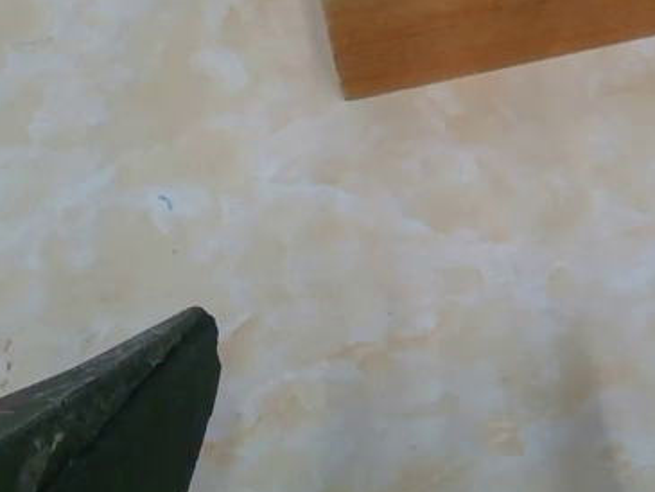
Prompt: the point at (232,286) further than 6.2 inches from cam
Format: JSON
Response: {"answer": true}

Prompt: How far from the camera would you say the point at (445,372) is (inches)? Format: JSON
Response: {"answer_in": 8.5}

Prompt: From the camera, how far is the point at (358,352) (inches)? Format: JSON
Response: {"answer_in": 8.8}

